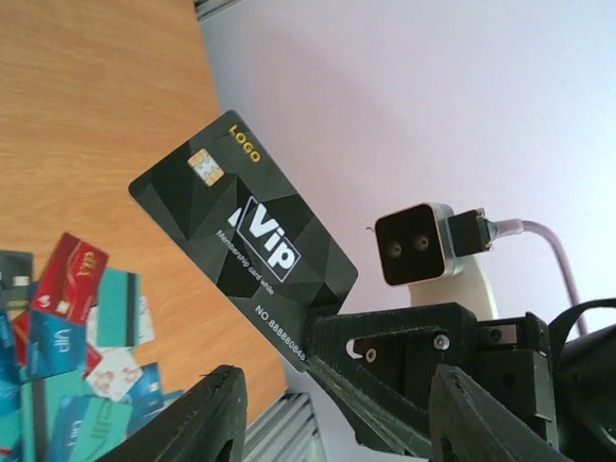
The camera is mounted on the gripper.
Which side edge of the frame is the red card located at (66, 292) farthest from: right or left?
right
If the black VIP card located at (219, 195) were perfectly sharp in this shot, would any blur on the red card located at (66, 292) come from it being behind the focus or in front of the focus?
behind the focus
Dragging both straight at the camera, does the red card located at (66, 292) reach it after the black VIP card located at (219, 195)?
yes
Moving your eyes upward from the bottom of the picture, which do you hit first: the red card located at (66, 292) or the black VIP card located at (219, 195)?
the red card
If the photo were a map with north at the top, would the black VIP card located at (219, 195) be north of the red card located at (66, 292)?
yes
If the red card located at (66, 292) were in the middle of the frame, which direction, left or right, would the camera turn to put the black VIP card located at (219, 195) there instead?
right
